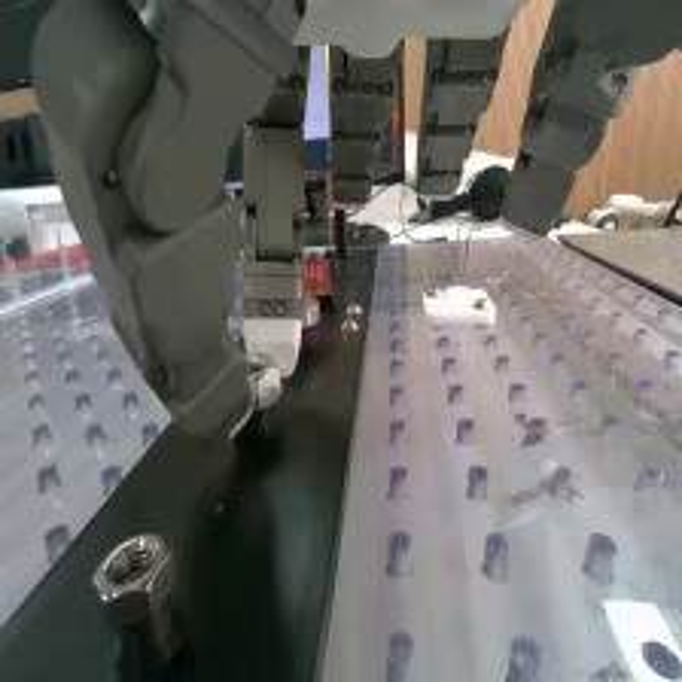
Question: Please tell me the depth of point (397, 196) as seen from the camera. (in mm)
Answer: I'd say 1186 millimetres.

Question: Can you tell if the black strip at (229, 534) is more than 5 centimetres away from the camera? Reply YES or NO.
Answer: YES

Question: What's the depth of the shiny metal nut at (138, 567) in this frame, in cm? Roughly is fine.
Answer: Roughly 8 centimetres from the viewpoint.

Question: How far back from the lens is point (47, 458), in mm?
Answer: Close to 157 millimetres.

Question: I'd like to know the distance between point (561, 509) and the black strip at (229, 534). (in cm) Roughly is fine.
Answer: 9 centimetres

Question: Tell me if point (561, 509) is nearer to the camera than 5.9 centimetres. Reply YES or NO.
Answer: NO

